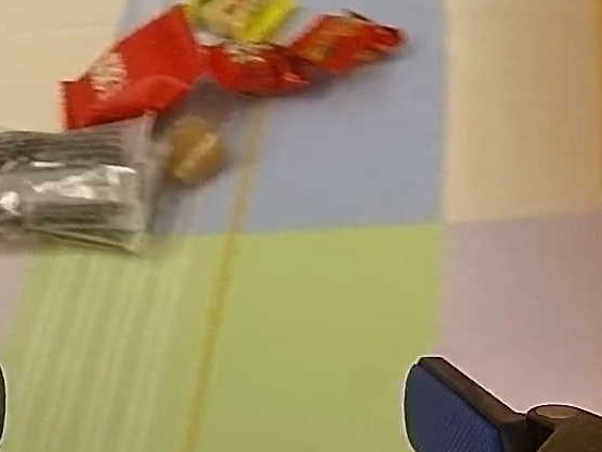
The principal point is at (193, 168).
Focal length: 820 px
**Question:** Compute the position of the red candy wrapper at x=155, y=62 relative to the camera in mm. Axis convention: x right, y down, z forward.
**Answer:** (-19, -43, 309)

